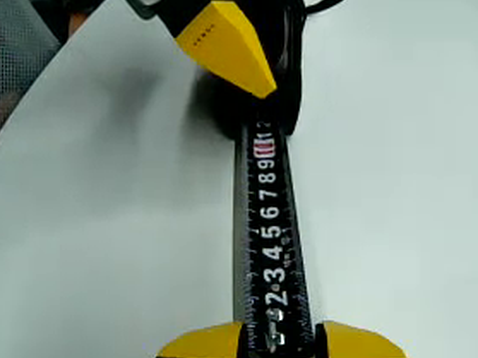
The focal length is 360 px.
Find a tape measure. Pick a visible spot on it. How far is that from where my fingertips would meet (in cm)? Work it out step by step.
Where the fingertips would meet: at (294, 310), depth ≈ 12.5 cm
Tape measure: at (276, 321), depth ≈ 11.3 cm
Ahead = object depth - fingertip depth = 11.3 - 12.5 = -1.2 cm
Right of the fingertips ≈ -0.6 cm
Down from the fingertips ≈ -0.2 cm
Total distance = √(ahead² + right² + down²) = √((-1.2)² + (-0.6)² + (-0.2)²) = 1.4 cm
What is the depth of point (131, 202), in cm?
17.3
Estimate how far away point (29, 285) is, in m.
0.133
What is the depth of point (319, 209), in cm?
17.4
